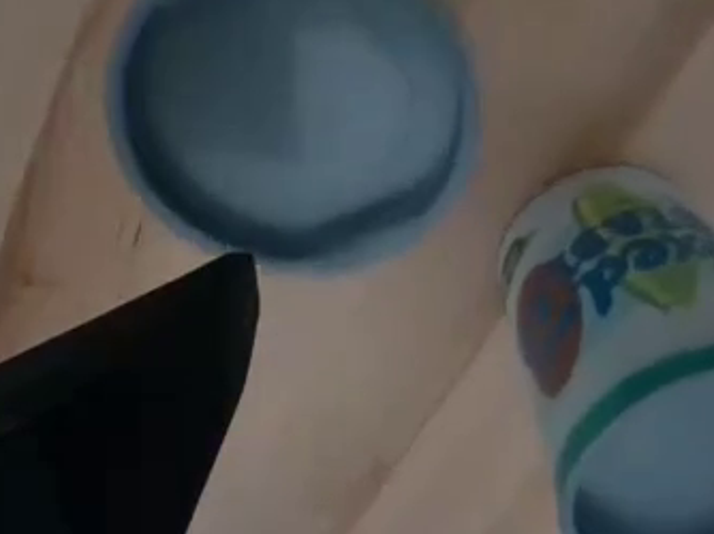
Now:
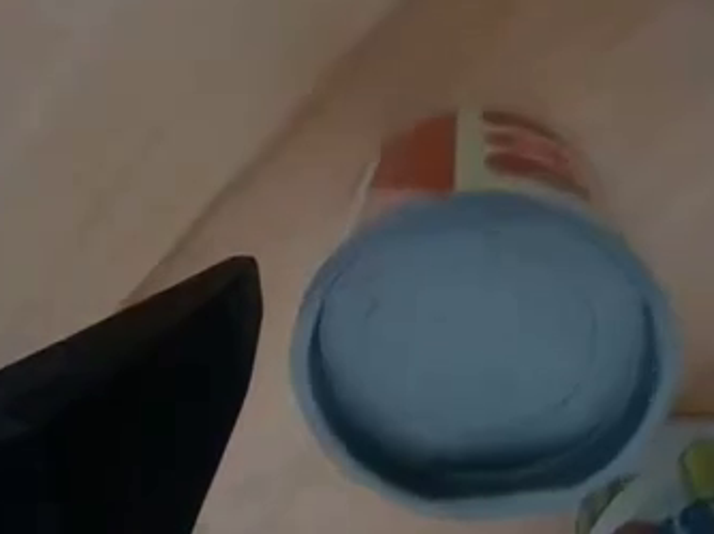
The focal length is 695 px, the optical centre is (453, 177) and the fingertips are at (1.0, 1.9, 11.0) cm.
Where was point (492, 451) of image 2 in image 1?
[346, 207]
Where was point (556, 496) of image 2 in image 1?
[399, 233]
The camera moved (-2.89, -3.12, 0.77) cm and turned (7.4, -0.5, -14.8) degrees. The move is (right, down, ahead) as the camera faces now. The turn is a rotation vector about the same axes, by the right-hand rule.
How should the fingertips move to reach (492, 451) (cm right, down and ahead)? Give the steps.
Match in image 1: (346, 207)
Lens distortion: small
With the camera's turn undone = (346, 207) rotated by (-7.4, 0.5, 14.8) degrees = (335, 269)
Parallax in y = 269 - 451 = -182 px
Pixels from centre = 269 - 177 = 92 px
Depth = (focal length * move down - pixels from centre * move ahead) / parallax = (695 * (-3.12) - 92 * 0.77) / (-182) = (-2168.4 - 70.84) / (-182) = -2239.24 / (-182) = 12.3 cm
Right of the camera = (x - centre x) * depth / focal length = (492 - 453) * 12.3 / 695 = 0.7 cm
Down from the camera = (y - centre y) * depth / focal length = (451 - 177) * 12.3 / 695 = 4.8 cm
Offset = (right, down, depth) - fingertips = (0.7, 4.8, 12.3) - (1.0, 1.9, 11.0) = (-0.3, 2.9, 1.3) cm
Between the fingers? no
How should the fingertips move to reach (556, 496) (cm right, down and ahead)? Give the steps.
Match in image 1: (399, 233)
Lens distortion: small
With the camera's turn undone = (399, 233) rotated by (-7.4, 0.5, 14.8) degrees = (380, 308)
Parallax in y = 308 - 496 = -188 px
Pixels from centre = 308 - 177 = 131 px
Depth = (focal length * move down - pixels from centre * move ahead) / parallax = (695 * (-3.12) - 131 * 0.77) / (-188) = (-2168.4 - 100.87) / (-188) = -2269.27 / (-188) = 12.1 cm
Right of the camera = (x - centre x) * depth / focal length = (556 - 453) * 12.1 / 695 = 1.8 cm
Down from the camera = (y - centre y) * depth / focal length = (496 - 177) * 12.1 / 695 = 5.6 cm
Offset = (right, down, depth) - fingertips = (1.8, 5.6, 12.1) - (1.0, 1.9, 11.0) = (0.8, 3.7, 1.1) cm
Between the fingers? no
